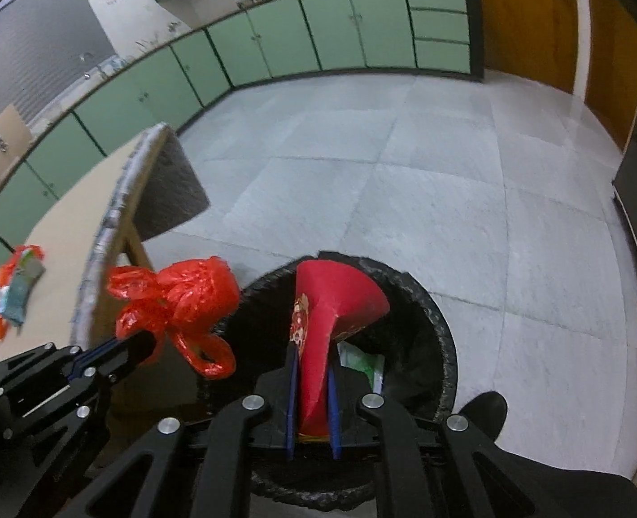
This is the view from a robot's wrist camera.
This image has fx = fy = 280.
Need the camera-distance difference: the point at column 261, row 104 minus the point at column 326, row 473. I'd say 1.457 m.
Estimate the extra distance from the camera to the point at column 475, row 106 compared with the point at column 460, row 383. 0.660 m farther.
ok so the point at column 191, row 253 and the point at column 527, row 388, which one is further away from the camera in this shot The point at column 191, row 253 is the farther one.
